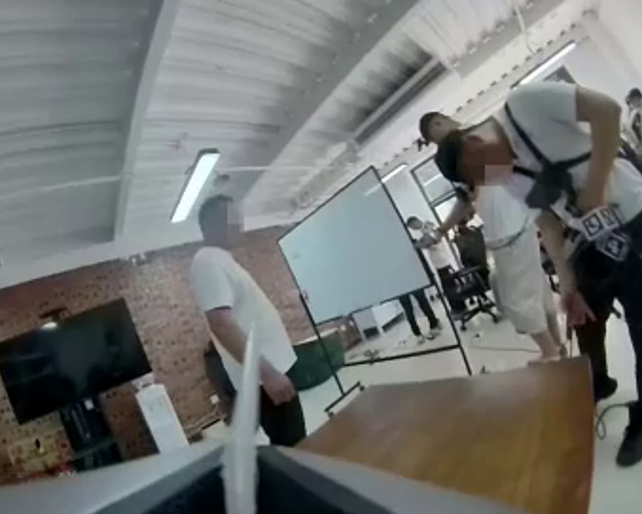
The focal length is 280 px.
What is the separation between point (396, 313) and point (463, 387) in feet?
14.91

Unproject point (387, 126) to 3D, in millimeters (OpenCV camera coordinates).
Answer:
(832, -1567, 3411)

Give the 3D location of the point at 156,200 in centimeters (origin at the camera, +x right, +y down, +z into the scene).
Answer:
(-194.0, -73.5, 304.0)

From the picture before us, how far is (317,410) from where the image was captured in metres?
2.63

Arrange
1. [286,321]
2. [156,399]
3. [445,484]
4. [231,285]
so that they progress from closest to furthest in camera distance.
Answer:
1. [445,484]
2. [231,285]
3. [156,399]
4. [286,321]

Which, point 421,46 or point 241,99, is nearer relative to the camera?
point 241,99

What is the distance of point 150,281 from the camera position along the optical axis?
300.5 cm

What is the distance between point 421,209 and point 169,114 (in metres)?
4.60

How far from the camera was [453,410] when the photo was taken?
0.53 meters

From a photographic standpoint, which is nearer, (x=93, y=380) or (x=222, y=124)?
(x=93, y=380)

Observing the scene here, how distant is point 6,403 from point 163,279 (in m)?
2.26

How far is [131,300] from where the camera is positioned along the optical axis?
2.77 meters

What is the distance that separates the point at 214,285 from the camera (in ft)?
3.27

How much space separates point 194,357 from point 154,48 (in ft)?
9.94

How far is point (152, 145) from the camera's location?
2260mm

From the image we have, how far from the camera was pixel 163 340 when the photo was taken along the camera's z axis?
284.2 centimetres

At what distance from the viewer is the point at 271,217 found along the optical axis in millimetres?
4659

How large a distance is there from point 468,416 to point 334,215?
6.087ft

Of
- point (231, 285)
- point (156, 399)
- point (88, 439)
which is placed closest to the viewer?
point (231, 285)

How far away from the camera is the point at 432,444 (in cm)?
44.3

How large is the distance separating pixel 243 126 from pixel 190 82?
863 mm

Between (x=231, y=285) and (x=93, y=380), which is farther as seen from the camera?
(x=93, y=380)

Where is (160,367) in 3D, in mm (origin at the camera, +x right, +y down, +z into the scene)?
(-1774, 1232, 2693)
